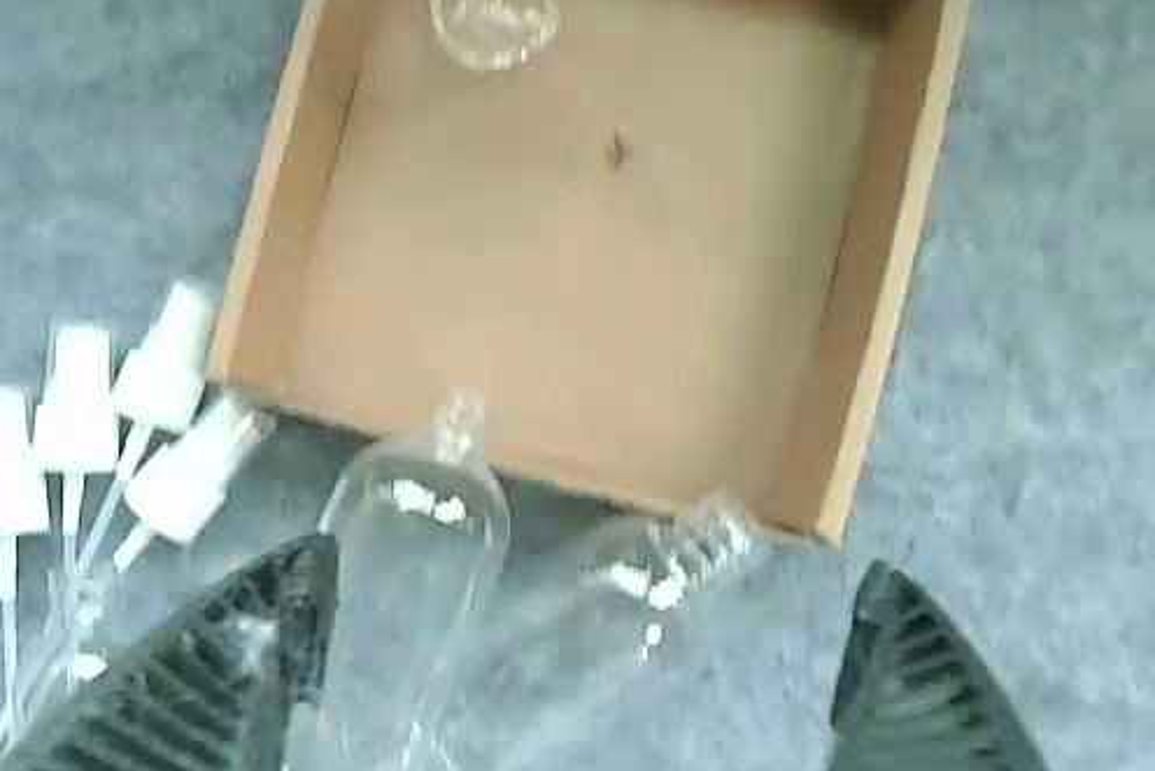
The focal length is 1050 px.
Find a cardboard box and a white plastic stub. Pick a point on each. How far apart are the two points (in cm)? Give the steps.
Cardboard box: at (671, 320), depth ≈ 27.9 cm
White plastic stub: at (159, 390), depth ≈ 27.7 cm
Gap in the image plane ≈ 13.7 cm
Depth gap = 27.9 - 27.7 = 0.2 cm
Distance = √(gap in the image plane² + depth gap²) = √(13.7² + 0.2²) = 13.7 cm
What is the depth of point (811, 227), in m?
0.278
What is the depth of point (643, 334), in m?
0.280
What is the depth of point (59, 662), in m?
0.291
